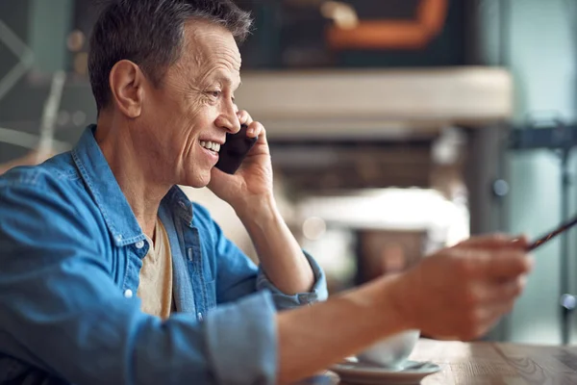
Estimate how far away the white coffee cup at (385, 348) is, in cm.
95.9
